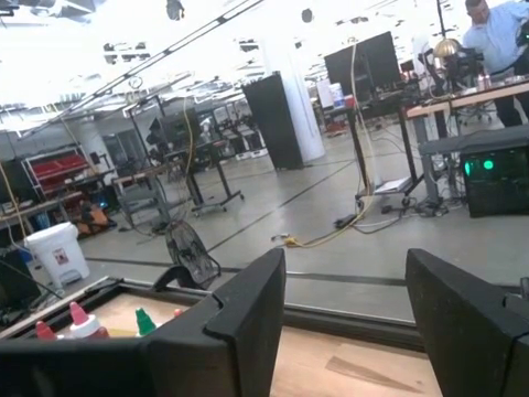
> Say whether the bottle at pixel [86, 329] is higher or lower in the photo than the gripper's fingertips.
lower
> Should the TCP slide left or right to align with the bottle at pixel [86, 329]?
left
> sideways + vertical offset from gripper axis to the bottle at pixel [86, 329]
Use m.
0.266 metres left; 0.220 metres down
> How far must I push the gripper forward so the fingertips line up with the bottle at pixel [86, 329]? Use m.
about 0.227 metres
